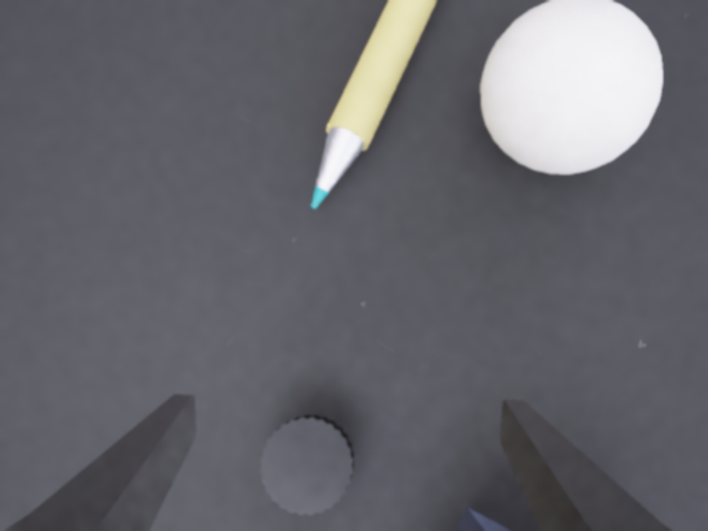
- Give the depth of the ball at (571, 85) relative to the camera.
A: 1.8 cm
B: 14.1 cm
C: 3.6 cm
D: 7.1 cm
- B
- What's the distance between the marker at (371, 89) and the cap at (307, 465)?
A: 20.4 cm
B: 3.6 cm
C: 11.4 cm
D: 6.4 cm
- C
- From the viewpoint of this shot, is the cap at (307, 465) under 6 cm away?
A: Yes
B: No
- B
